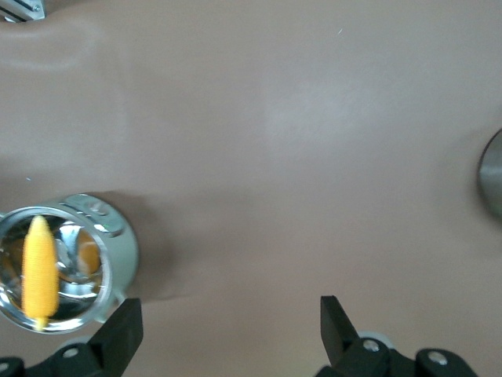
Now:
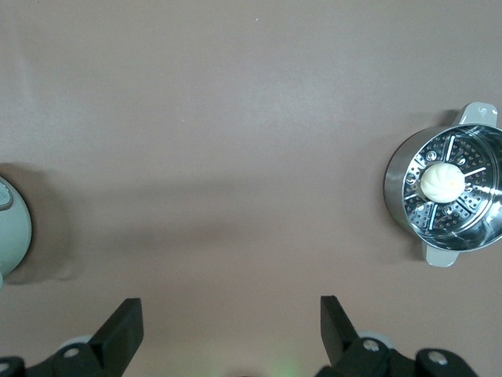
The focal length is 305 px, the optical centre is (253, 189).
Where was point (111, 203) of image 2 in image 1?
[209, 221]
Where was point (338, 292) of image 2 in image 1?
[438, 291]
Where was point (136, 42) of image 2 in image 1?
[225, 65]
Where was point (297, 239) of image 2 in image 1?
[393, 240]
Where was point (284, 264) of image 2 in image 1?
[381, 266]
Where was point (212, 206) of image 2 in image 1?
[307, 215]
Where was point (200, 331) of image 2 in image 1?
[301, 341]
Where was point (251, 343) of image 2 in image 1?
hidden
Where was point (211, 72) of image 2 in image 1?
[299, 86]
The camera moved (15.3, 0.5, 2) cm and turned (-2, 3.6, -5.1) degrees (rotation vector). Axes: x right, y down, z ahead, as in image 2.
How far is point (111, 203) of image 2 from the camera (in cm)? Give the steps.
Same point in image 1: (209, 221)
Lens distortion: small
Without the rotation = (209, 221) rotated by (2, -3.6, 5.1) degrees = (187, 206)
Parallax in x = 187 - 111 = 76 px
Pixels from centre = 187 - 253 = -66 px
Depth = (focal length · move right - pixels from centre · move ahead) / parallax = (305 · 15.3 - (-66) · 2) / 76 = (4666.5 - (-132)) / 76 = 4798.5 / 76 = 63.1 cm
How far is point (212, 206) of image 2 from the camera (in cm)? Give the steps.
Same point in image 1: (307, 215)
Lens distortion: small
Without the rotation = (307, 215) rotated by (2, -3.6, 5.1) degrees = (285, 208)
Parallax in x = 285 - 212 = 73 px
Pixels from centre = 285 - 253 = 32 px
Depth = (focal length · move right - pixels from centre · move ahead) / parallax = (305 · 15.3 - 32 · 2) / 73 = (4666.5 - 64) / 73 = 4602.5 / 73 = 63.0 cm
